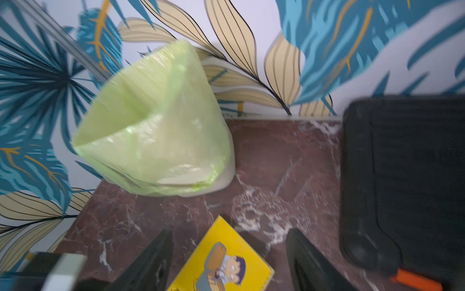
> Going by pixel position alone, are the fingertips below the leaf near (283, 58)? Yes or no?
Yes
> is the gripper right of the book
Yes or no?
Yes
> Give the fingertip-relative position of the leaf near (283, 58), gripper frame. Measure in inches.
4.7 inches right, then 3.3 inches up, then 13.4 inches forward
